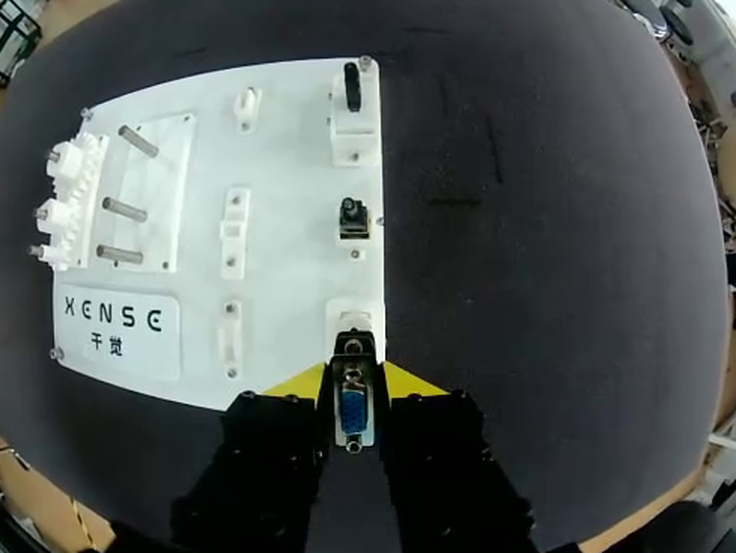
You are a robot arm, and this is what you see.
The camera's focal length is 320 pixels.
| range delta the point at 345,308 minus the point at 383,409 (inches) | 3.8 |
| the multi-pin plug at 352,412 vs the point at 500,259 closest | multi-pin plug at 352,412 |
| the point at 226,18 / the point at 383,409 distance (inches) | 13.4 |
